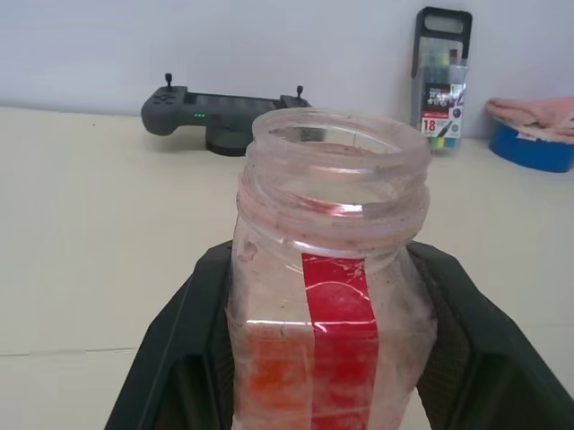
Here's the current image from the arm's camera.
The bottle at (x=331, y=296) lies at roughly 6.6 cm from the camera.
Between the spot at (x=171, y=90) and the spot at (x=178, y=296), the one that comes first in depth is the spot at (x=178, y=296).
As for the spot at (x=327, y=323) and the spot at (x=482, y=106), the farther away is the spot at (x=482, y=106).
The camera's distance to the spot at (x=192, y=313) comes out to 6.4 cm.
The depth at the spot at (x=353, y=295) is 6.7 cm.
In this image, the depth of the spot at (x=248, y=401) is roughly 6.9 cm.
